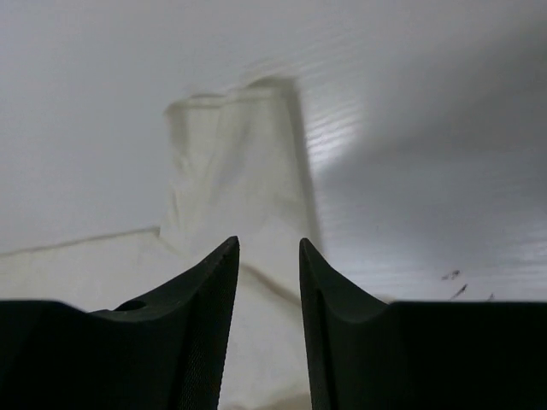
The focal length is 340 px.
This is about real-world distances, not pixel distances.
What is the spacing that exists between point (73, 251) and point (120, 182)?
0.344 ft

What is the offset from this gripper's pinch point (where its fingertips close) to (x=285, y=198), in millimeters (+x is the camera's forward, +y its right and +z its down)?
(52, 8, -21)

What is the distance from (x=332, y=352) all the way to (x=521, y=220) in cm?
14.4

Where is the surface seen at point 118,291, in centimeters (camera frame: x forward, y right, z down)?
(29.5, -14.4, 7.9)

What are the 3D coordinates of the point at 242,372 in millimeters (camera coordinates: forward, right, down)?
(266, -31, 136)

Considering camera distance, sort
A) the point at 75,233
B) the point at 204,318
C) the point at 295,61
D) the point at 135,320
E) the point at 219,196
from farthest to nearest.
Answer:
1. the point at 75,233
2. the point at 219,196
3. the point at 295,61
4. the point at 204,318
5. the point at 135,320

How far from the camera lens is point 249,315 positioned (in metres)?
0.242

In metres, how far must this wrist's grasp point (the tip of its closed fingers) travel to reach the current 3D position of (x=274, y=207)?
0.059

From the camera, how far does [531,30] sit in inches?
5.27

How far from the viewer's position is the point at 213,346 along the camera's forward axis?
0.102 metres

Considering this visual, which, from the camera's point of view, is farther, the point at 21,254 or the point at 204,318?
the point at 21,254

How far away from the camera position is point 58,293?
0.335m

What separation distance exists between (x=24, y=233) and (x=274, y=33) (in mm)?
313

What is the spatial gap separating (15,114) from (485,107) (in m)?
0.331

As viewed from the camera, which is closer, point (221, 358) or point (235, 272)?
point (221, 358)

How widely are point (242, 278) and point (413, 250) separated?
11.5 cm

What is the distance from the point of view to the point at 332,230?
0.643ft

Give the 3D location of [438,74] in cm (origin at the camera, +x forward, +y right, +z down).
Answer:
(15.1, 7.2, -5.8)

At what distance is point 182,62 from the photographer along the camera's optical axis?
7.78 inches

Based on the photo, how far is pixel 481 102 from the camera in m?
0.148

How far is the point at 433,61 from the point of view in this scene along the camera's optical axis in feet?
0.492

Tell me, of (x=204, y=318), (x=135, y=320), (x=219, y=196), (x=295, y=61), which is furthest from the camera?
(x=219, y=196)

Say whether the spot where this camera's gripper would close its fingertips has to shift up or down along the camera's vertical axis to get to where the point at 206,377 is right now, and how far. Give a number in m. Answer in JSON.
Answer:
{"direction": "down", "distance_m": 0.030}

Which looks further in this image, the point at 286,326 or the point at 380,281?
the point at 286,326

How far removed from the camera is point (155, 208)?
0.801 ft

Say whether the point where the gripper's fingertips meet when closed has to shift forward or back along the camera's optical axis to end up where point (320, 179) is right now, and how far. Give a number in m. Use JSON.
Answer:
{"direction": "forward", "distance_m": 0.039}

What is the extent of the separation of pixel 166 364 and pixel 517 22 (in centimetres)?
17.2
